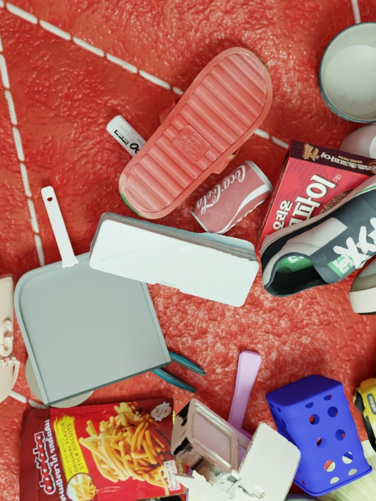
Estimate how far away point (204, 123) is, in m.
0.751
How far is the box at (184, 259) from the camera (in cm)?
76.1
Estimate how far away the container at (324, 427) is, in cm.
78.8
